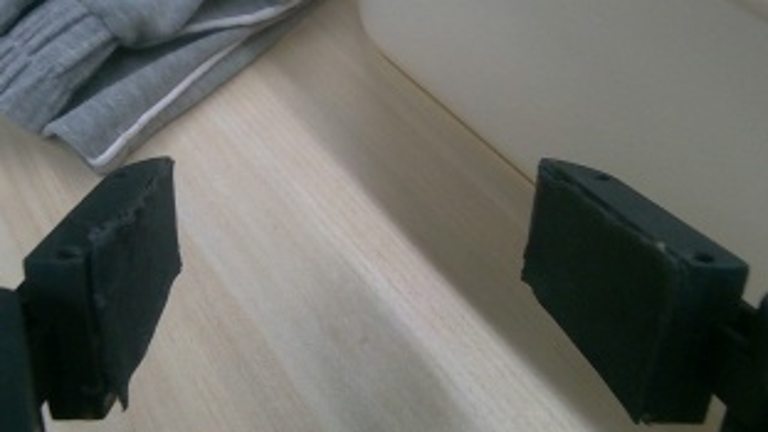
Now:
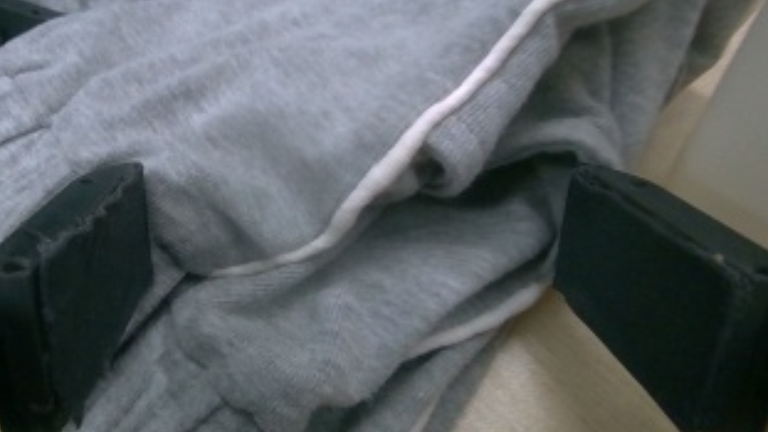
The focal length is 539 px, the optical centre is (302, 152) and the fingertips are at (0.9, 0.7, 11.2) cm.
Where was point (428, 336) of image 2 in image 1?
[208, 14]
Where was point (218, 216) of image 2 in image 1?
out of view
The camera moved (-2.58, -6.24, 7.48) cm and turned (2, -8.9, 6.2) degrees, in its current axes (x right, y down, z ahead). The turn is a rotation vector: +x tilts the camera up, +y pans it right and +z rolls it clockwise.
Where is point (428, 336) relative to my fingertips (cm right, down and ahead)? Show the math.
In image 1: (208, 14)
Lens distortion: small
With the camera's turn undone = (208, 14) rotated by (-2, 8.9, -6.2) degrees = (280, 42)
Shift in y = 42 - 336 = -294 px
Pixels from centre = 42 - 152 = -110 px
Depth = (focal length * move down - pixels from centre * move ahead) / shift = (539 * (-6.24) - (-110) * 7.48) / (-294) = (-3363.36 - (-822.8)) / (-294) = -2540.56 / (-294) = 8.6 cm
Right of the camera = (x - centre x) * depth / focal length = (428 - 302) * 8.6 / 539 = 2.0 cm
Down from the camera = (y - centre y) * depth / focal length = (336 - 152) * 8.6 / 539 = 2.9 cm
From the fingertips = (right, down, depth) - fingertips = (2.0, 2.9, 8.6) - (0.9, 0.7, 11.2) = (1.1, 2.2, -2.6) cm
If I closed now, would that point be between the fingertips? maybe
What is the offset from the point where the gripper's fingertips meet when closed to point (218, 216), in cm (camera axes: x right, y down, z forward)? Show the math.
In image 1: out of view, so can't triangulate
Estimated depth ≈ 8.7 cm
Right of the camera = (x - centre x) * depth / focal length = (218 - 302) * 8.7 / 539 = -1.4 cm
Down from the camera = (y - centre y) * depth / focal length = (216 - 152) * 8.7 / 539 = 1.0 cm
From the fingertips = (right, down, depth) - fingertips = (-1.4, 1.0, 8.7) - (0.9, 0.7, 11.2) = (-2.3, 0.3, -2.5) cm
If I closed now, would that point be between the fingertips? maybe
